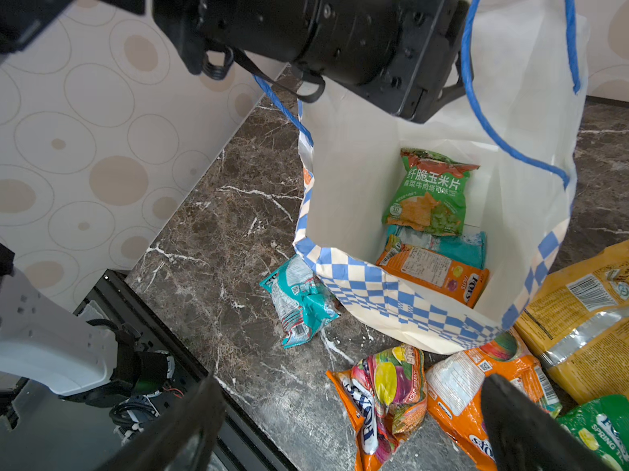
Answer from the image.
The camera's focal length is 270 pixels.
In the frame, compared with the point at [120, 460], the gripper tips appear higher.
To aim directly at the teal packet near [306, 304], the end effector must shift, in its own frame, down.
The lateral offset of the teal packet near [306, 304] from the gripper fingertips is 70 mm to the left.
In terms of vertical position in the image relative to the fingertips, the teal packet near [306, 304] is further up.
